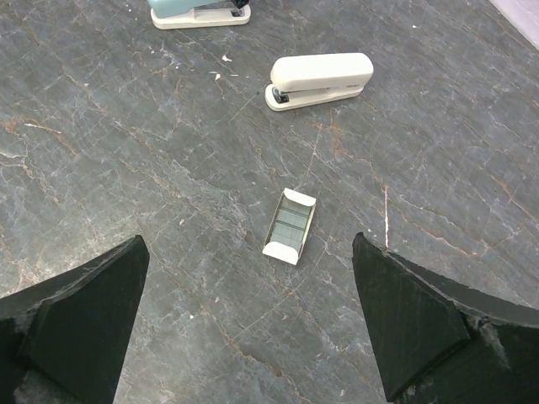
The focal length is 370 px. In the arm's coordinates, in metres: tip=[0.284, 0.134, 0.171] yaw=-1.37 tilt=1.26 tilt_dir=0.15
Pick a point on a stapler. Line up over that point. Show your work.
Stapler: at (315, 79)
Where the gripper would land: (223, 293)
Offset right in the picture ~ 0.076 m
Offset up in the picture ~ 0.187 m
Picture right, in the arm's axes = (cos(yaw), sin(yaw)) = (cos(-1.37), sin(-1.37)) = (0.199, -0.980)
Picture up, in the arm's axes = (-sin(yaw), cos(yaw)) = (0.980, 0.199)
Move = offset right * picture right + offset up * picture up = 0.076 * (0.199, -0.980) + 0.187 * (0.980, 0.199) = (0.198, -0.037) m
Target = tip + move = (0.284, 0.134) + (0.198, -0.037) = (0.482, 0.097) m
Distance to move = sqrt(0.198**2 + (-0.037)**2) = 0.201 m
Lined up to begin with (within 0.02 m)? 0.201 >= 0.02, so no
